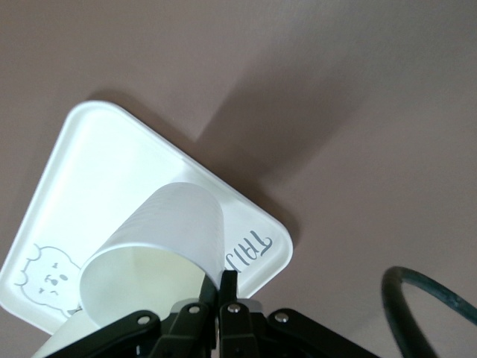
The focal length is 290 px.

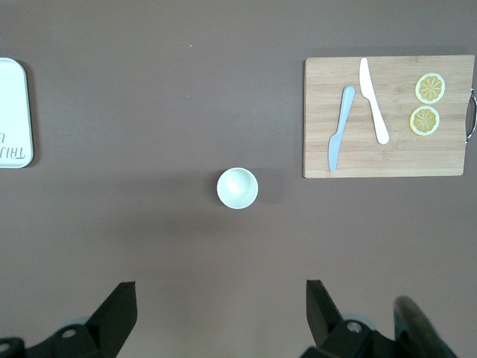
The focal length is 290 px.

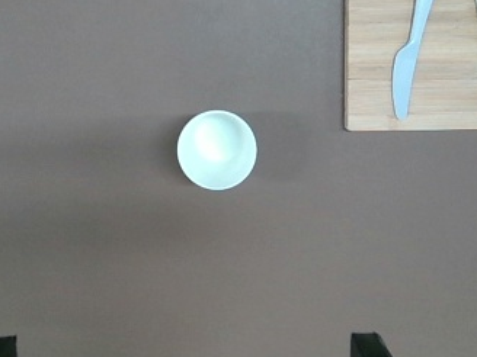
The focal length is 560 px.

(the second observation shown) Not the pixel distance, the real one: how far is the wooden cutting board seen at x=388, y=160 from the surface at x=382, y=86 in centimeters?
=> 15.1 cm
